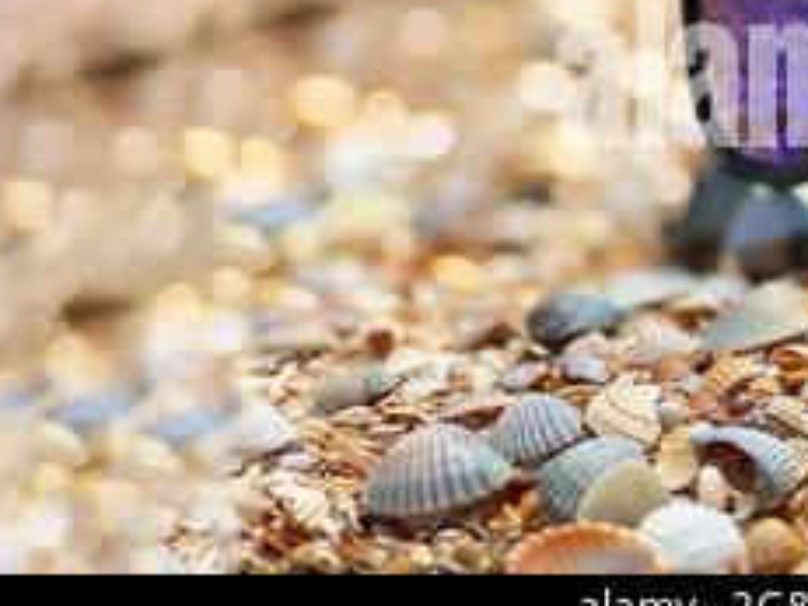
If you stretched a string from the white shell @ column 435, row 474 straight to the seashell @ column 585, row 551, how long would it be?

0.026 m

Along its longest axis, how long is the white shell @ column 435, row 474?

0.017 m

Quick one: depth of the white shell @ column 435, row 474?

0.336 m

What depth would a depth sensor at the camera report for the seashell @ column 585, row 551?

0.320 m

Give me the longest visible dimension of the seashell @ column 585, row 551.

0.017 m

